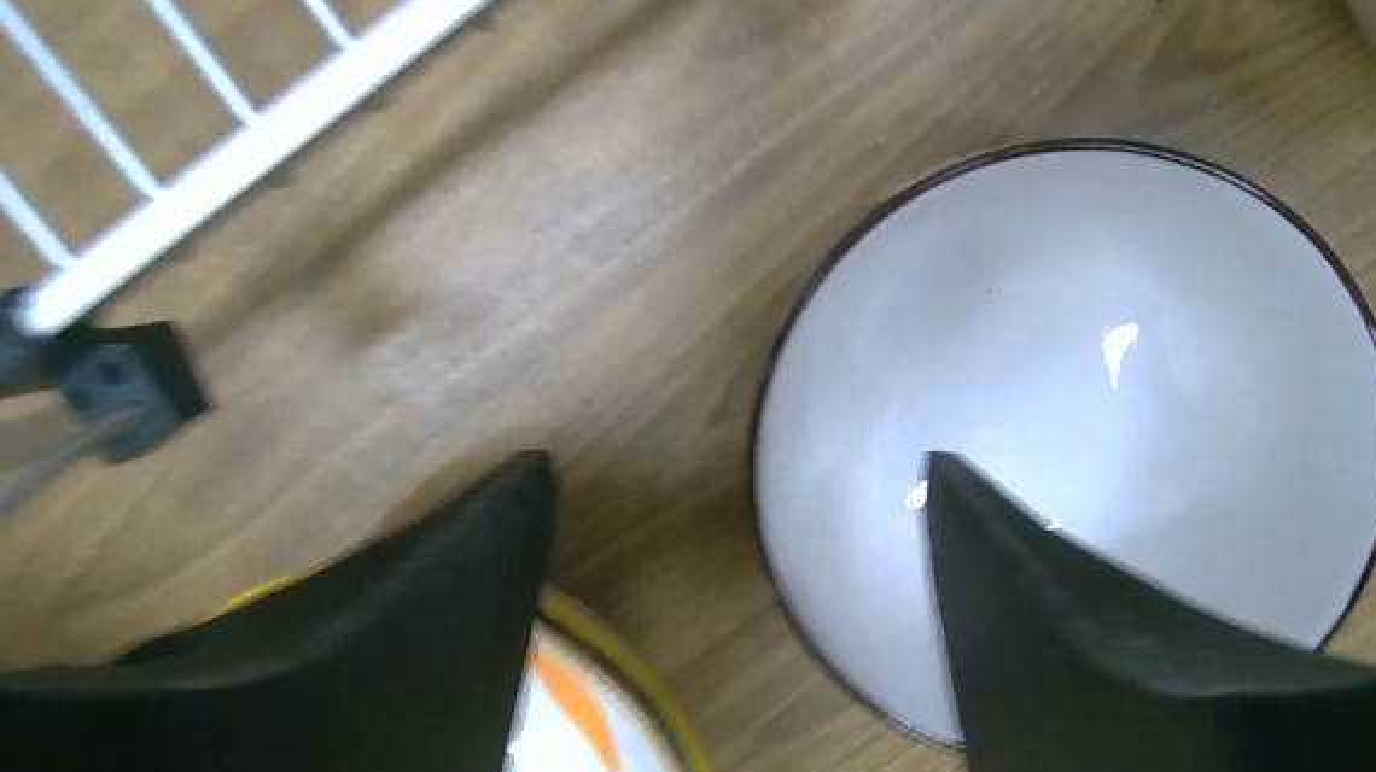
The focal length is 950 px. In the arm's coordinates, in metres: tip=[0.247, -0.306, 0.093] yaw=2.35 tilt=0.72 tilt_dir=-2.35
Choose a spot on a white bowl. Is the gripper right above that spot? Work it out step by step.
White bowl: pixel (1106, 322)
Spot straight below the gripper: (743, 452)
Error right in the picture ~ 0.066 m
Error up in the picture ~ 0.021 m
Picture right, in the arm's axes = (cos(yaw), sin(yaw)) = (cos(2.35), sin(2.35)) = (-0.703, 0.711)
Picture up, in the arm's axes = (-sin(yaw), cos(yaw)) = (-0.711, -0.703)
Move = error right * picture right + error up * picture up = 0.066 * (-0.703, 0.711) + 0.021 * (-0.711, -0.703) = (-0.061, 0.032) m
Goal = tip + move = (0.247, -0.306) + (-0.061, 0.032) = (0.186, -0.274) m
Length of the move = sqrt((-0.061)**2 + 0.032**2) = 0.069 m
Lined up (within 0.02 m)? 0.069 >= 0.02, so no
